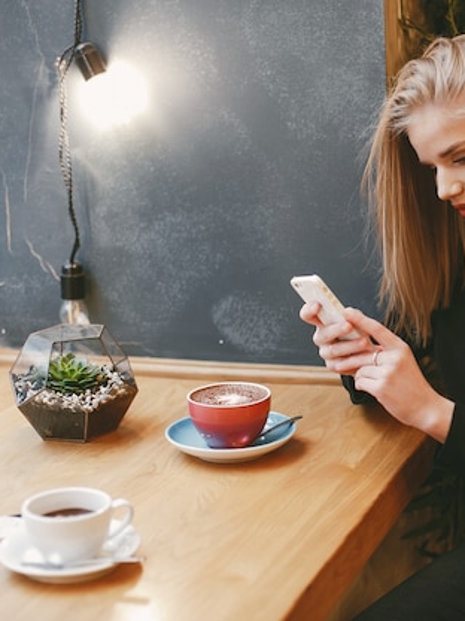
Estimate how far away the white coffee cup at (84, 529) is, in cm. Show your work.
Edge pixels: (21, 516), (133, 516)
True size ≈ 11.7 cm
Size in the image = 133 - 21 = 112 px
Focal length ≈ 1020 px
Depth = focal length × true size / size in the image = 1020 × 11.7 / 112 = 106.6 cm
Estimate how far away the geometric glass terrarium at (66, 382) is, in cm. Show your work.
Edge pixels: (11, 382), (136, 383)
True size ≈ 18.2 cm
Size in the image = √((136 - 11)² + (383 - 382)²) = 125 px
Depth = focal length × true size / size in the image = 1020 × 18.2 / 125 = 148.5 cm
